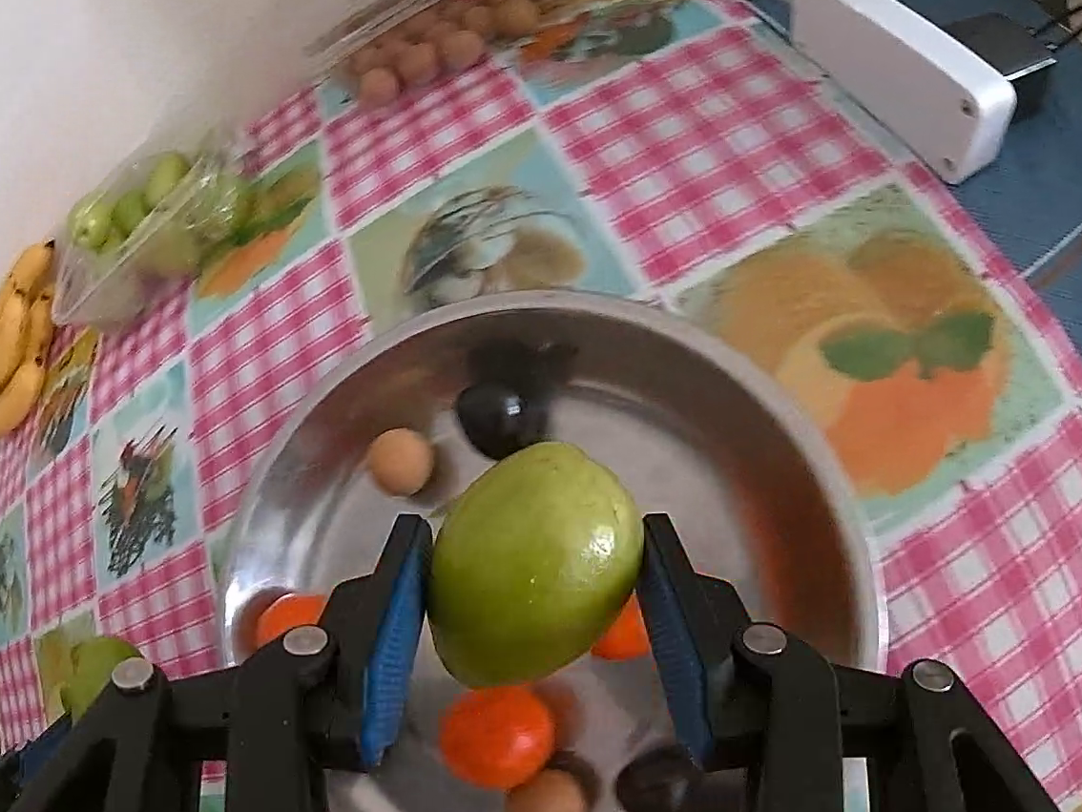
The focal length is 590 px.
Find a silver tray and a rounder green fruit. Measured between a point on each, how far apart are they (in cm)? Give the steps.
Silver tray: pixel (707, 441), depth: about 18.6 cm
Rounder green fruit: pixel (537, 549), depth: about 10.2 cm
Offset across the image: about 5.9 cm
Depth offset = 18.6 - 10.2 = 8.4 cm
Distance = sqrt(offset across the image^2 + depth offset^2) = sqrt(5.9^2 + 8.4^2) = 10.3 cm
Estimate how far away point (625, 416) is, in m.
0.20
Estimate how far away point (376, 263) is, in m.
0.28
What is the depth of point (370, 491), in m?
0.23
